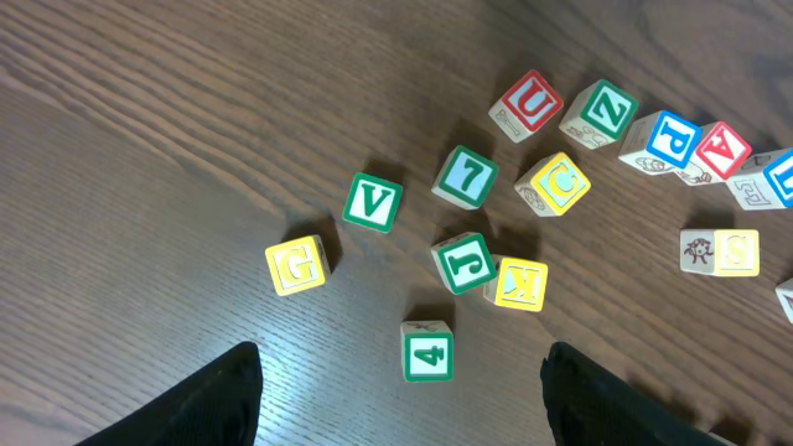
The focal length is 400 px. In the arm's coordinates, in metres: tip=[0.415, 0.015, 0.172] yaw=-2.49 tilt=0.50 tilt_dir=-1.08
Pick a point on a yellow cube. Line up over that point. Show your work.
Yellow cube: at (295, 258)
Where the gripper would land: (375, 281)
Offset right in the image ≈ -0.049 m
Offset up in the image ≈ 0.017 m
Image right, in the arm's axes = (cos(yaw), sin(yaw)) = (cos(-2.49), sin(-2.49)) = (-0.795, -0.606)
Image up, in the arm's axes = (-sin(yaw), cos(yaw)) = (0.606, -0.795)
Move = offset right * image right + offset up * image up = -0.049 * (-0.795, -0.606) + 0.017 * (0.606, -0.795) = (0.049, 0.016) m
Target = tip + move = (0.415, 0.015) + (0.049, 0.016) = (0.464, 0.031) m
Distance to move = sqrt(0.049^2 + 0.016^2) = 0.052 m
Already lined up (within 0.02 m)? 0.052 >= 0.02, so no
